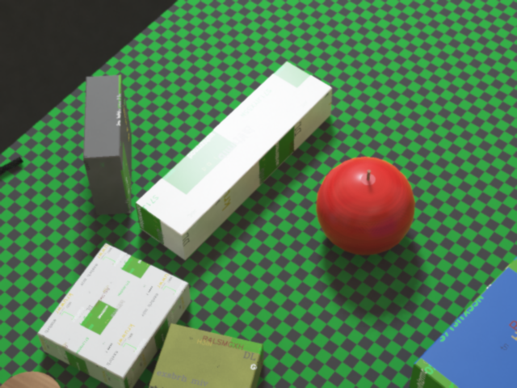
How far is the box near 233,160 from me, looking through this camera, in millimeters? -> 874 mm.
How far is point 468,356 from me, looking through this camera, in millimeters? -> 723 mm.
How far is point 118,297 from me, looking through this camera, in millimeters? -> 812 mm.
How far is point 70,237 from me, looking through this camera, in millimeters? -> 878 mm.
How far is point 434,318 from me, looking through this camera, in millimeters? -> 829 mm.
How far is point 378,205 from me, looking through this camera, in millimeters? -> 811 mm.
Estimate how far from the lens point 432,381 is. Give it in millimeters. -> 718 mm.
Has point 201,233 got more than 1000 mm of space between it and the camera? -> No.
